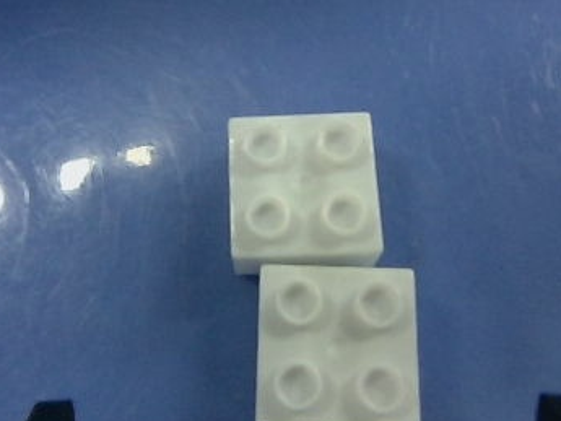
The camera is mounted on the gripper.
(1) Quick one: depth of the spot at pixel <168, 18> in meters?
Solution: 0.198 m.
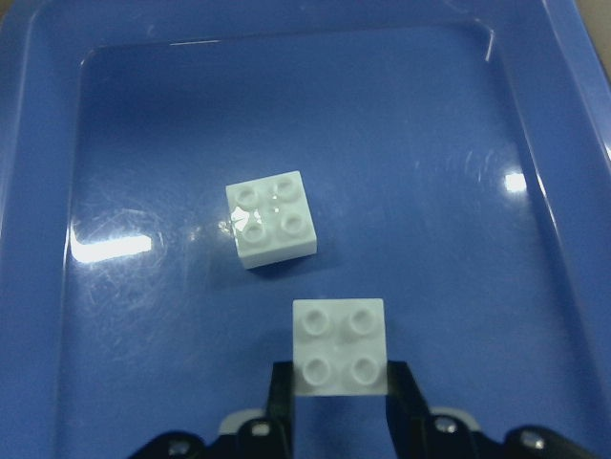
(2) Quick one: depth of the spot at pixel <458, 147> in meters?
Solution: 0.215 m.
